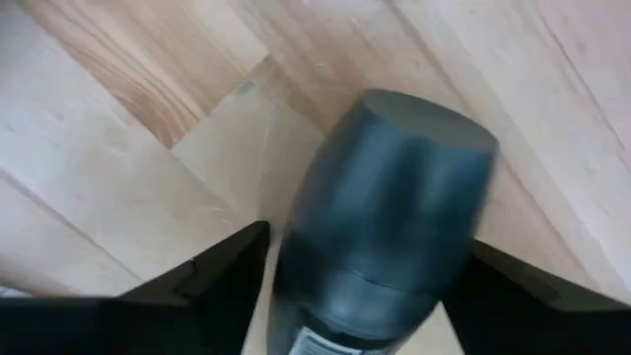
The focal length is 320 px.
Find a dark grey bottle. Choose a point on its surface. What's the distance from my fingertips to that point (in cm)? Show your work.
Where the fingertips would meet: at (347, 234), depth ≈ 10.9 cm
Dark grey bottle: at (388, 213), depth ≈ 7.0 cm
Forward = object depth - fingertip depth = 7.0 - 10.9 = -3.9 cm
Right of the fingertips ≈ 0.5 cm
Down from the fingertips ≈ -1.1 cm
Straight-line distance = √(forward² + right² + down²) = √((-3.9)² + 0.5² + (-1.1)²) = 4.1 cm
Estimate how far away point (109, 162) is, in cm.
9.8
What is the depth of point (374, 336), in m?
0.076
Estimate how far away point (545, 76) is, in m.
0.093
